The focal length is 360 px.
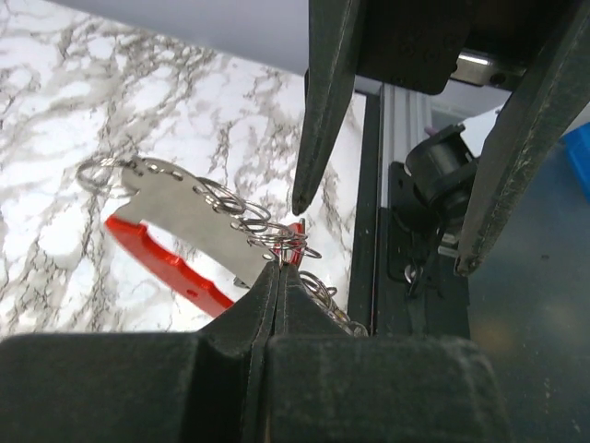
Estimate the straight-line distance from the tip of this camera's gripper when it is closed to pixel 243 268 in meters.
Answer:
0.02

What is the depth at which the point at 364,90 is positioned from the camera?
0.68 meters

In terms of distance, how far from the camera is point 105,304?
371mm

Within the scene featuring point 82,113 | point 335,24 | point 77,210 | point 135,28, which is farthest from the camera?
point 135,28

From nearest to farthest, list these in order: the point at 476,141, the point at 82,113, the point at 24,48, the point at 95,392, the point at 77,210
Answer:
1. the point at 95,392
2. the point at 476,141
3. the point at 77,210
4. the point at 82,113
5. the point at 24,48

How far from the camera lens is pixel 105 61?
0.55m

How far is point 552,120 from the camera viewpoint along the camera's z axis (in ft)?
0.32

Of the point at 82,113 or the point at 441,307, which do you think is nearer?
the point at 441,307

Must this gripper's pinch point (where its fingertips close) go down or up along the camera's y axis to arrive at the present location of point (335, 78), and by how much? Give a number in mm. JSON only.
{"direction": "up", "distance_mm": 64}

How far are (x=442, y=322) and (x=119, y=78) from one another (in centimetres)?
56.6

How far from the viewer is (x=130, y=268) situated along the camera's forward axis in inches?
15.56

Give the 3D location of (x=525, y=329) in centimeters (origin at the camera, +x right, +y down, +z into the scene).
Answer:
(29.6, 13.5, 46.5)

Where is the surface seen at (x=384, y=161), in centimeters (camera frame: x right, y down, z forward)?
(13.7, -10.0, 56.8)

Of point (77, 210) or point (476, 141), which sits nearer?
point (476, 141)

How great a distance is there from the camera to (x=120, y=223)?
145 mm

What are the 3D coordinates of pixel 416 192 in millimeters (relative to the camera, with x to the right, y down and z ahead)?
(149, -42, 451)

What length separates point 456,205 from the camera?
0.39 meters

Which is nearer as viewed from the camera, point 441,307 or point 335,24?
point 335,24

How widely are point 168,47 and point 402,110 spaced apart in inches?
16.30

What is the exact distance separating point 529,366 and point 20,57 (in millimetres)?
801

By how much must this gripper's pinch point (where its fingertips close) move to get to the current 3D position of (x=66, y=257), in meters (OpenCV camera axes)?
(-0.242, 0.015, 0.237)

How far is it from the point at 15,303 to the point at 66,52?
15.37 inches

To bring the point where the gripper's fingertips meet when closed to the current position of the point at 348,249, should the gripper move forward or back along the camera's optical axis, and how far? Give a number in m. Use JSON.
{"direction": "forward", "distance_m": 0.322}

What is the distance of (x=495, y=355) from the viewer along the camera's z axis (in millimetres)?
438

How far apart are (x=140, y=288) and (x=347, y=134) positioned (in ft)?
1.25

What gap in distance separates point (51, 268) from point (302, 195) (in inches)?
14.53

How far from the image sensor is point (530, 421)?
1.330ft
